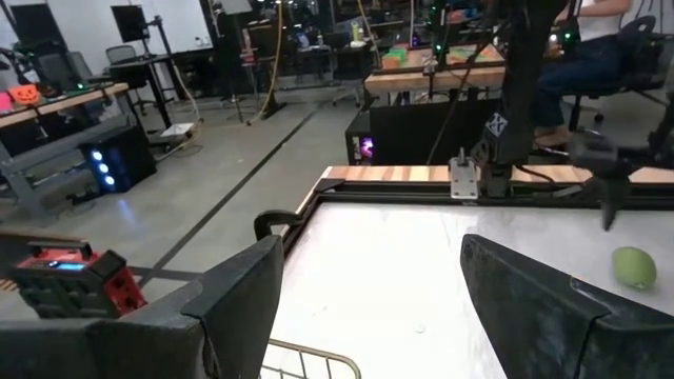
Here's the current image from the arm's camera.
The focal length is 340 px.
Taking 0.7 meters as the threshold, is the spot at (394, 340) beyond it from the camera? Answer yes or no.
No.
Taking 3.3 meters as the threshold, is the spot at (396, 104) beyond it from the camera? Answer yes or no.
No.
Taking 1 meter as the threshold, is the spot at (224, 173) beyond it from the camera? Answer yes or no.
Yes.
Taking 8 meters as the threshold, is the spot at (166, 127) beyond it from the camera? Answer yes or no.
No.
